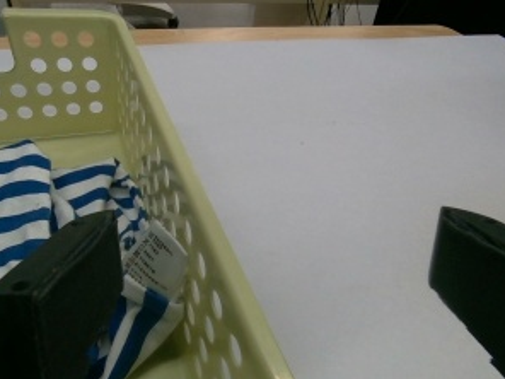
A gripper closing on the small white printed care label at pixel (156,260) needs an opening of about 2.4 centimeters.
